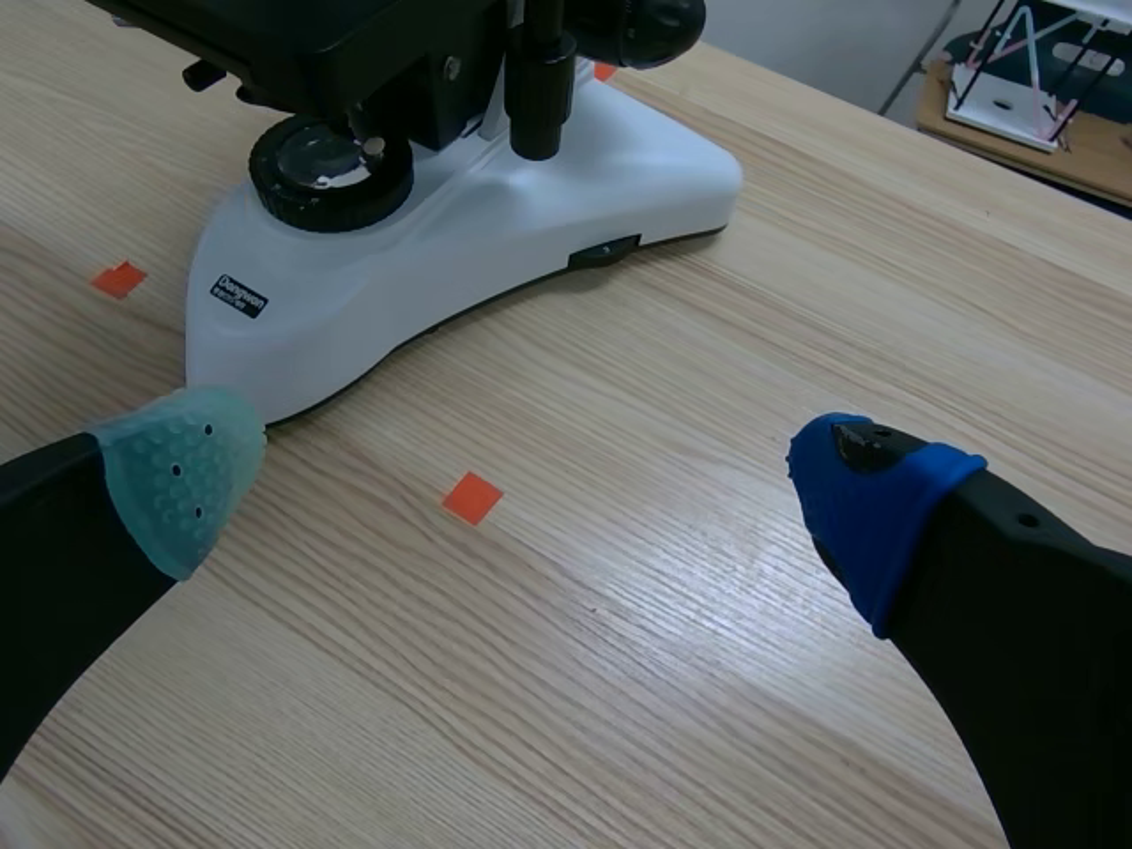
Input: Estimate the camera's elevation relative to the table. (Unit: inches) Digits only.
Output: 11.2
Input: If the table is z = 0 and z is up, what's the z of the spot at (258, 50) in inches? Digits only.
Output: 7.1
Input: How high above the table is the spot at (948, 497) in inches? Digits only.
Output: 8.4
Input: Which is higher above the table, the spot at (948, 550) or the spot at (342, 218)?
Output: spot at (948, 550)
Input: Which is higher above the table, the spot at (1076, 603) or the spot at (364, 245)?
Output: spot at (1076, 603)
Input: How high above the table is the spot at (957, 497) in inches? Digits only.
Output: 8.4
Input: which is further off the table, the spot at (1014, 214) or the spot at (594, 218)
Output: spot at (594, 218)
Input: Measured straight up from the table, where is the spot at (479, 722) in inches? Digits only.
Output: 0.0
